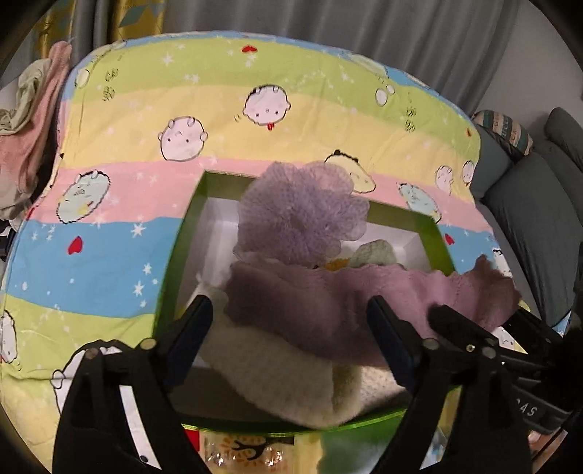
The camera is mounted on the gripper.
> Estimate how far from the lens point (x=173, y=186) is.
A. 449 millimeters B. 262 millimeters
B. 262 millimeters
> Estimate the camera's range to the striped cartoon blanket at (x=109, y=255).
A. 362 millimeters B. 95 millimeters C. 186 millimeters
C. 186 millimeters
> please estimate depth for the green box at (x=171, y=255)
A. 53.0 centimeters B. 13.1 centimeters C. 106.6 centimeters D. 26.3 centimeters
B. 13.1 centimeters
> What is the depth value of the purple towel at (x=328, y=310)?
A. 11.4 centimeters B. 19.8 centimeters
A. 11.4 centimeters
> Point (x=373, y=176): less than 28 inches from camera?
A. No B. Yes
B. Yes
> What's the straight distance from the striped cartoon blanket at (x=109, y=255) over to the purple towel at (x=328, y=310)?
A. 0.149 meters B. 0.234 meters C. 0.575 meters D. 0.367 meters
B. 0.234 meters
